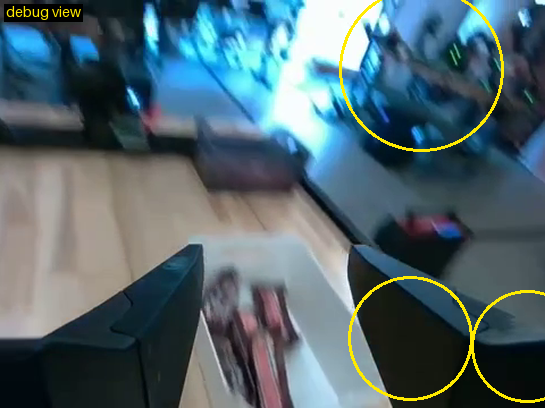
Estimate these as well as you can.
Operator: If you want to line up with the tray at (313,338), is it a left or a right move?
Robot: Right.
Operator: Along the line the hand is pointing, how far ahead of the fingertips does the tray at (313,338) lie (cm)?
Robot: 22.2 centimeters.
